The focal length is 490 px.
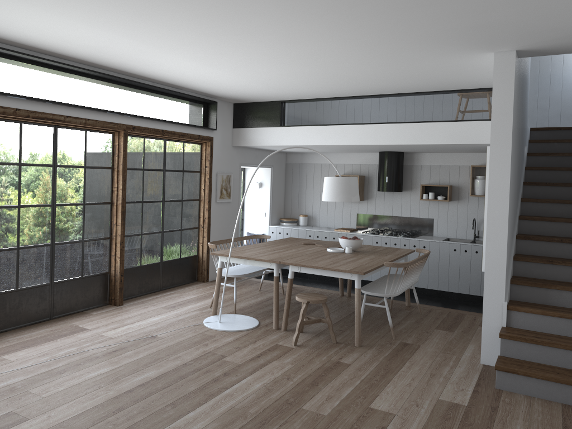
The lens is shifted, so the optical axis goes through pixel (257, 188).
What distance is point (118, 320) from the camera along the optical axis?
5.50m

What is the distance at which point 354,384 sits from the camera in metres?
3.99

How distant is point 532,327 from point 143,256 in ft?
15.1

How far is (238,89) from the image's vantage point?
6.79 m

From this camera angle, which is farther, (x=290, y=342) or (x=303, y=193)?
(x=303, y=193)

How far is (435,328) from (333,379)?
2.07m

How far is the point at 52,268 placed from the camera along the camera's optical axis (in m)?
5.44

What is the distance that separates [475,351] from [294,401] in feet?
7.36

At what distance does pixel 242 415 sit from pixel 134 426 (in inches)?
28.4

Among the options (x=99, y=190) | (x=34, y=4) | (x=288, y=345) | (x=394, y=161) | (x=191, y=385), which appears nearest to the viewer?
(x=34, y=4)

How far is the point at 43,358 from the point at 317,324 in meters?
2.86

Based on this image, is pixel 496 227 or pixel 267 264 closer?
pixel 496 227

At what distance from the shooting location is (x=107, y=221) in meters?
6.09

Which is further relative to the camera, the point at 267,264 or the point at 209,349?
the point at 267,264

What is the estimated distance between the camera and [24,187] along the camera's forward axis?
16.8ft

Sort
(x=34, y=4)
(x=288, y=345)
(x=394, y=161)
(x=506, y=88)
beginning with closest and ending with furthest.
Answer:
(x=34, y=4) → (x=506, y=88) → (x=288, y=345) → (x=394, y=161)

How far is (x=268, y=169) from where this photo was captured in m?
9.27

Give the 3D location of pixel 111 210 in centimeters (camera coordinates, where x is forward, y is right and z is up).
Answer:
(613, -181, -28)

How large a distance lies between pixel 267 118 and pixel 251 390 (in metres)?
4.75

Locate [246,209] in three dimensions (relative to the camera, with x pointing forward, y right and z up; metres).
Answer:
(9.54, -0.21, -0.41)

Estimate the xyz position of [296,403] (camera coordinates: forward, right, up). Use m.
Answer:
(3.62, 0.29, -1.58)

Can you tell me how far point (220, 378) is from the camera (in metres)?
4.02

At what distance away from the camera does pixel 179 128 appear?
6.96m
